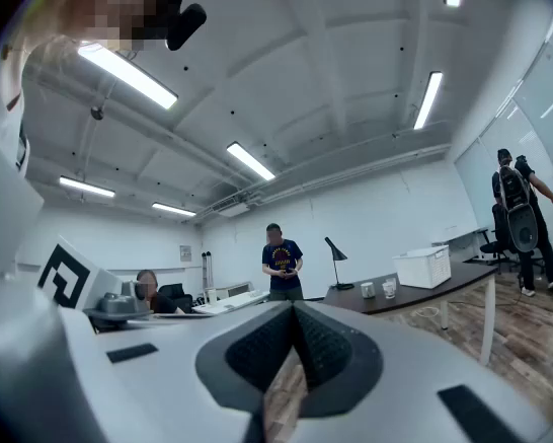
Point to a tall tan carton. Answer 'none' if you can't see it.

none

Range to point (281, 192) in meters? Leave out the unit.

3.62

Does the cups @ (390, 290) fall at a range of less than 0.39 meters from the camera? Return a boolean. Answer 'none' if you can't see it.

false

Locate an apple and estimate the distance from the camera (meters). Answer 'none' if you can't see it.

none

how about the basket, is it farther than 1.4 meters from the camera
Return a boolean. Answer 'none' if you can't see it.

false

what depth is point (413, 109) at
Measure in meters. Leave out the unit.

2.06

